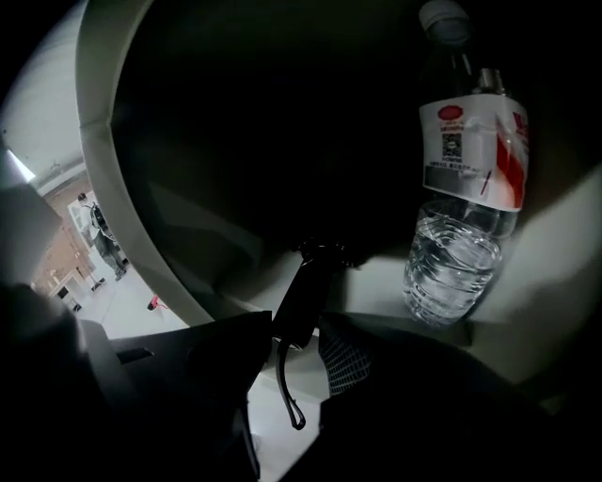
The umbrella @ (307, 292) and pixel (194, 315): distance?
13.2 cm
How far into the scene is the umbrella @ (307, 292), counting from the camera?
11.9 cm
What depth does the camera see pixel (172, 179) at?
12.8 cm
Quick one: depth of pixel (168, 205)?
13.0 cm
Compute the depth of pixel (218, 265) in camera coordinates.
19.7 cm
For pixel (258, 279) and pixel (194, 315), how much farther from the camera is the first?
6.0 cm
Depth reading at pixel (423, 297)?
9.1 cm
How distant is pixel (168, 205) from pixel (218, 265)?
10.8 cm
